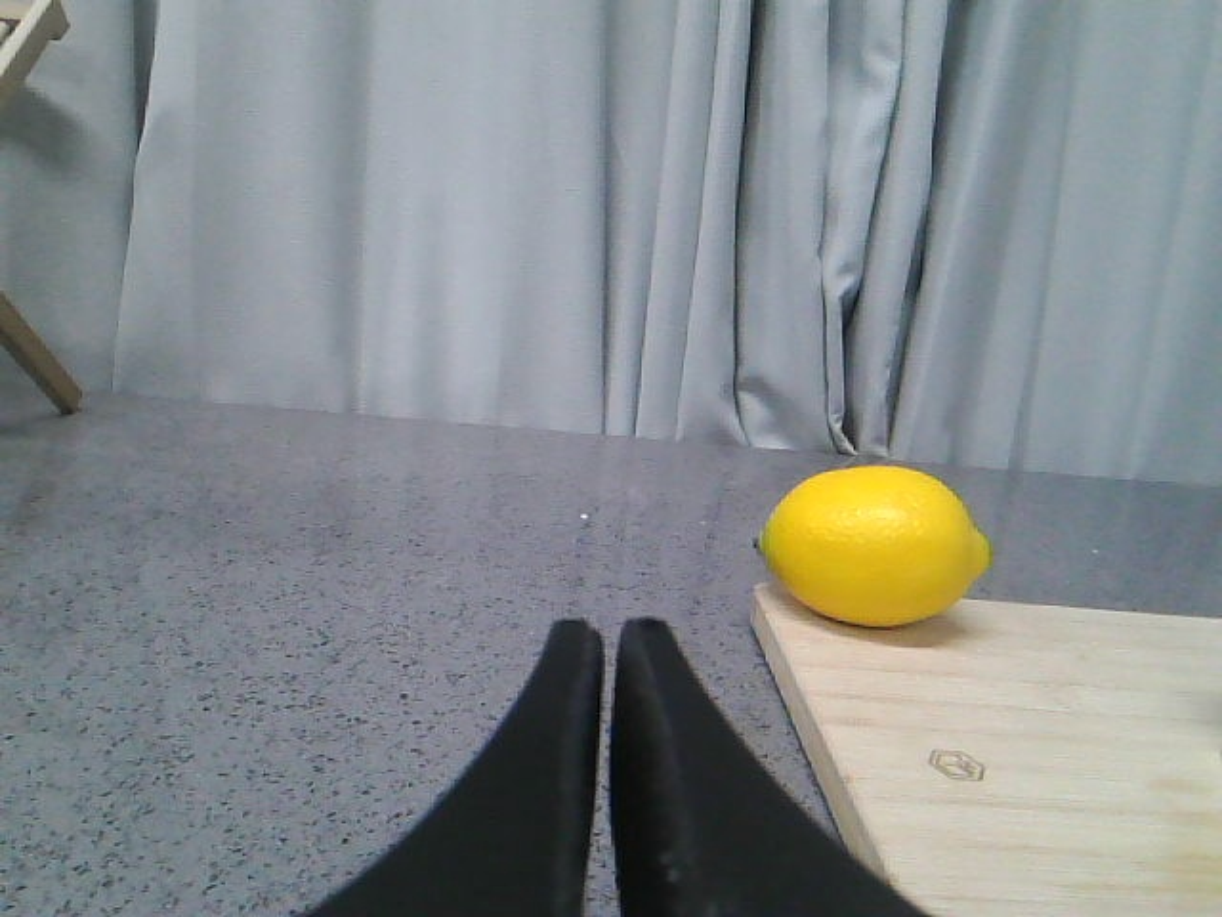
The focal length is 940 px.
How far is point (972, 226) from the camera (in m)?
0.725
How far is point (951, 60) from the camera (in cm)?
70.3
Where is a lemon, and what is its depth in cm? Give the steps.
Pixel: (875, 545)
Endpoints: (796, 597), (953, 492)
Apparent size = √((953 − 796)² + (597 − 492)²) = 189 px
Real size ≈ 7.7 cm
Distance from the camera = focal length × real size ÷ apparent size = 940 × 7.7 ÷ 189 = 38.3 cm
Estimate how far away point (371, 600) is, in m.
0.422
